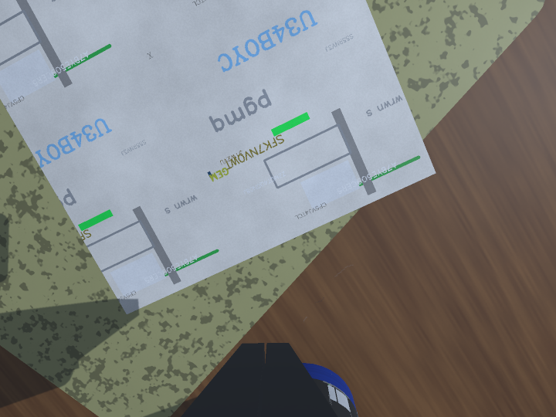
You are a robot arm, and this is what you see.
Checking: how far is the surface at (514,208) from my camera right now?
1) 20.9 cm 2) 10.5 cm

1

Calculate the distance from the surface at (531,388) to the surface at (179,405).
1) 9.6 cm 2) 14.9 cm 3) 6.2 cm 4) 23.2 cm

4

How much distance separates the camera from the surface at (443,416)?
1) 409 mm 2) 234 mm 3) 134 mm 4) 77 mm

2

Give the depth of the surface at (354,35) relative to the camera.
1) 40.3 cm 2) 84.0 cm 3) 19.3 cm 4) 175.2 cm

3

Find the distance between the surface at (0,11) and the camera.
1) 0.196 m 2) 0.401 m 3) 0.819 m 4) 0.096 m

1

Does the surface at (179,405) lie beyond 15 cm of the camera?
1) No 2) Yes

2

